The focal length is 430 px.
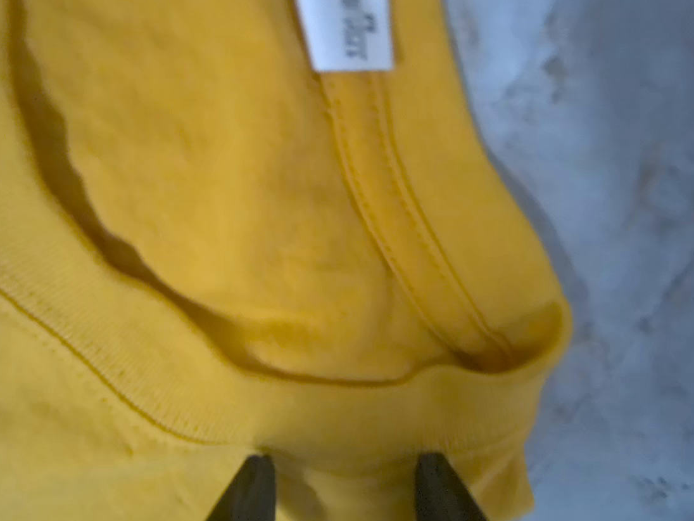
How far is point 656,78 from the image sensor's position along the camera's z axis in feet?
0.274

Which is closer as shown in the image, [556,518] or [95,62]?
[95,62]

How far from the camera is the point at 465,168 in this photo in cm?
8.8

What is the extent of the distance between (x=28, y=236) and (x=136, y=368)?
0.034m

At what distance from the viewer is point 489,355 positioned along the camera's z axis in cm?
10.2

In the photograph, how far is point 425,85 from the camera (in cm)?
8.2

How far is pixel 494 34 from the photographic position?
79 mm

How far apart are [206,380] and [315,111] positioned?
0.062 meters

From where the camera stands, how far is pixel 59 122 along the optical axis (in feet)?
0.255

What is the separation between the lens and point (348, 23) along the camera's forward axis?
7.4 cm

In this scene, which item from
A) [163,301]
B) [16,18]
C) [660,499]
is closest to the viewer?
[16,18]

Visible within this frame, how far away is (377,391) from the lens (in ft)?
0.338

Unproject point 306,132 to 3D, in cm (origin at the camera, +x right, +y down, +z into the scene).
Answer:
(-0.8, -2.3, 8.2)

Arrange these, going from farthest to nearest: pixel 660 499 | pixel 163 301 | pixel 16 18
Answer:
1. pixel 660 499
2. pixel 163 301
3. pixel 16 18

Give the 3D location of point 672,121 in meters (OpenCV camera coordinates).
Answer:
(0.068, -0.027, 0.087)

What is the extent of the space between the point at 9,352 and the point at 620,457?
0.160 m

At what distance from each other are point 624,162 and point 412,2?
2.19 inches

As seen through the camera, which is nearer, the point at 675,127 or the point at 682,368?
the point at 675,127

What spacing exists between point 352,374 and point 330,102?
58 millimetres

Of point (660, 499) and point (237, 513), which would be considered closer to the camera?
point (237, 513)

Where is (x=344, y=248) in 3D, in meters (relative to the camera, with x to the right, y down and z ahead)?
(0.000, -0.003, 0.092)

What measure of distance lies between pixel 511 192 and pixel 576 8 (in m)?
0.035

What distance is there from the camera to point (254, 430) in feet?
0.343
